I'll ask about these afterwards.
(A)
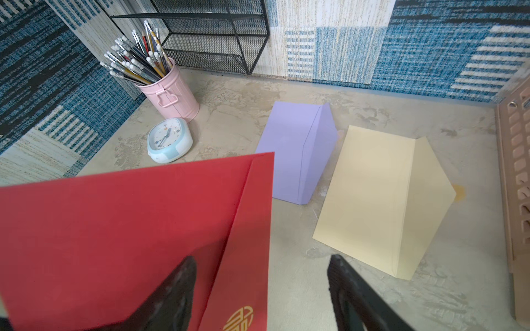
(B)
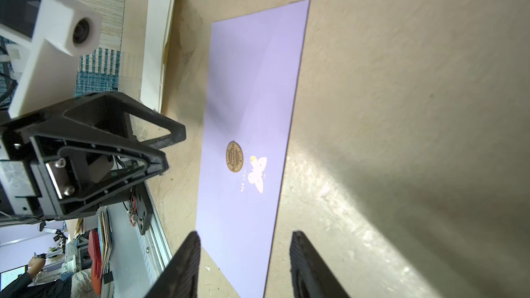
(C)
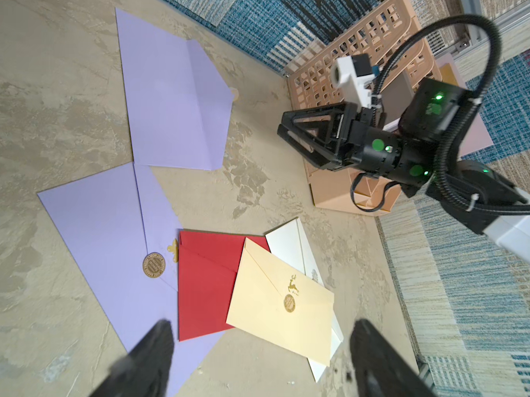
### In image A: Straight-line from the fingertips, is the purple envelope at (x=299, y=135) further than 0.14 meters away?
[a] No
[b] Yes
[b] Yes

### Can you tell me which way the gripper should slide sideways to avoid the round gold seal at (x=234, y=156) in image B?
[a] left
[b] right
[b] right

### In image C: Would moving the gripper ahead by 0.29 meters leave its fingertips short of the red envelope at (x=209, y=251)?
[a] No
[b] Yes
[a] No

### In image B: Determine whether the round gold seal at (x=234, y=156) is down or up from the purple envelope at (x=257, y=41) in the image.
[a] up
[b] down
[b] down

